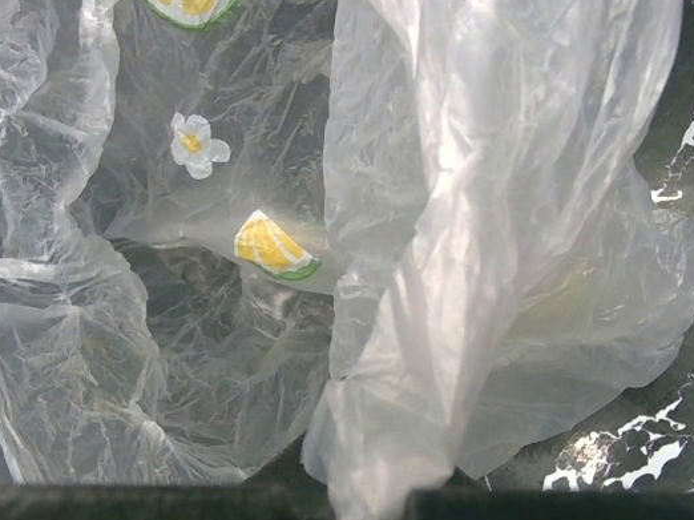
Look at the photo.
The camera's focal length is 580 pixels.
Measured along its longest side, the lemon at (265, 246) is about 45 millimetres.
The distance of the bag at (258, 152) from the lemon at (265, 246) is about 51 millimetres.
